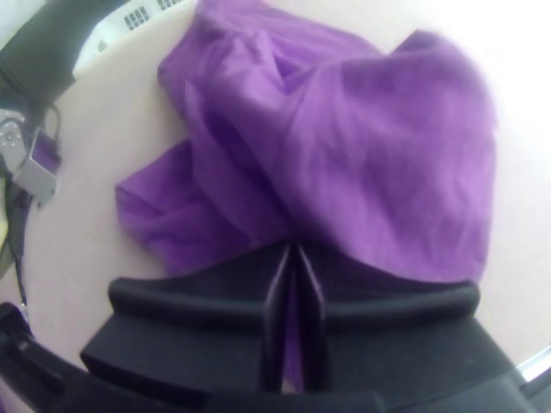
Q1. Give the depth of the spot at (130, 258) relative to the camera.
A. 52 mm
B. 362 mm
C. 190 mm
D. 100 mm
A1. C. 190 mm

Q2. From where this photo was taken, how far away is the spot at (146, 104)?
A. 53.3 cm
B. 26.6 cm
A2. B. 26.6 cm

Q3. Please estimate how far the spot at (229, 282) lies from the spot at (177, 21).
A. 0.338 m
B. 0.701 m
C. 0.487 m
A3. C. 0.487 m

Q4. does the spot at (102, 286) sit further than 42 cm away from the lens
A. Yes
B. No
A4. B. No

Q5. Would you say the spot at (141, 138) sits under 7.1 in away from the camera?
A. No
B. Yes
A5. A. No

